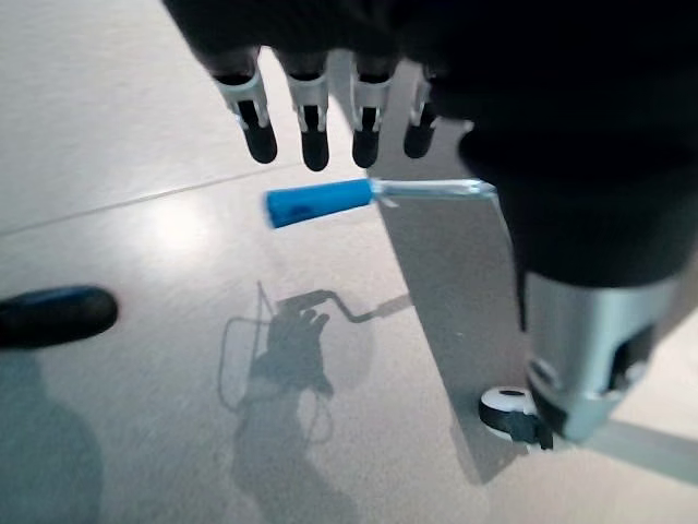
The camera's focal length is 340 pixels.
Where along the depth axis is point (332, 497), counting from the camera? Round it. About 19 inches
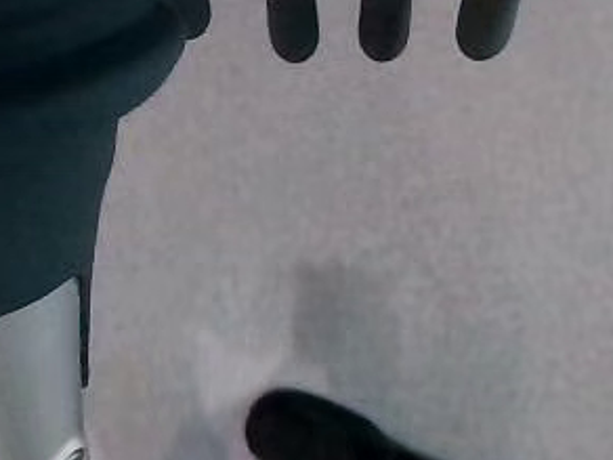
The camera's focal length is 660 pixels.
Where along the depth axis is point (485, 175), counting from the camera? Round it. About 24 inches
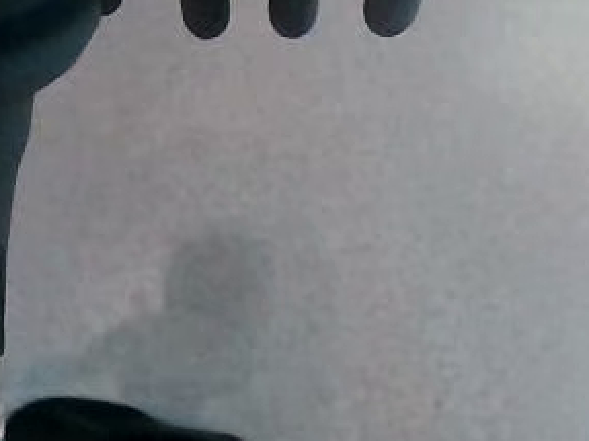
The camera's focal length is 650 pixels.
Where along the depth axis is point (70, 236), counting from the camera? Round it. About 21 inches
